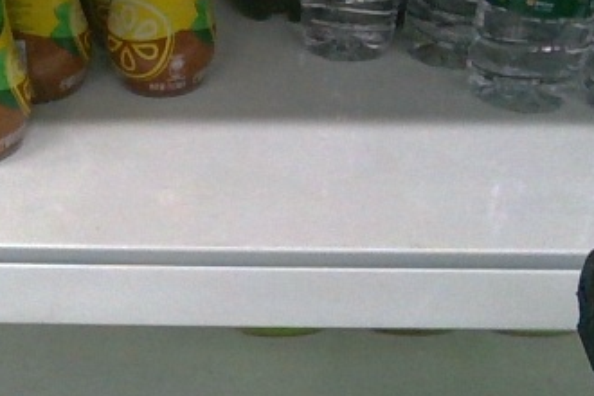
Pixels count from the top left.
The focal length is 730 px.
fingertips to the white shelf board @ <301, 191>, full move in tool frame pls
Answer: 3.8 cm to the right, 13.7 cm down, 22.1 cm forward.
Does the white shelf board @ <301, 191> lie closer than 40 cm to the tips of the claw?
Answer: Yes.
